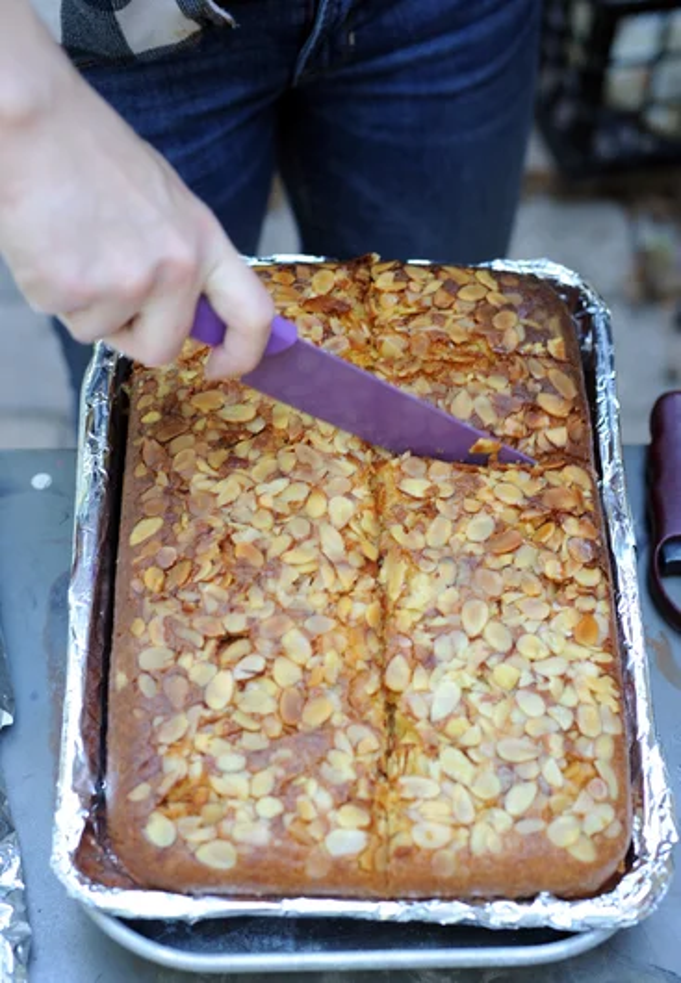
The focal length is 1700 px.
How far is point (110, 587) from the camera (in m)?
0.990
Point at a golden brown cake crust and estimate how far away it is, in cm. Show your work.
Location: (370, 614)
Opposite edges: (336, 893), (409, 269)
Apparent size = √((409 - 336)² + (893 - 269)²) = 628 px
True size ≈ 34.3 cm
Depth = focal length × true size / apparent size = 1700 × 34.3 / 628 = 92.9 cm
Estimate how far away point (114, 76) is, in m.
1.048
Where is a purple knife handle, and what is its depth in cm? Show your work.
Location: (218, 331)
Opposite edges: (193, 323), (295, 338)
Apparent size = √((295 - 193)² + (338 - 323)²) = 103 px
True size ≈ 5.3 cm
Depth = focal length × true size / apparent size = 1700 × 5.3 / 103 = 87.5 cm
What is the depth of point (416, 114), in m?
1.138
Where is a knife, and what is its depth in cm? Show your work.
Location: (351, 397)
Opposite edges: (195, 323), (529, 460)
Apparent size = √((529 - 195)² + (460 - 323)²) = 361 px
True size ≈ 20.3 cm
Depth = focal length × true size / apparent size = 1700 × 20.3 / 361 = 95.6 cm
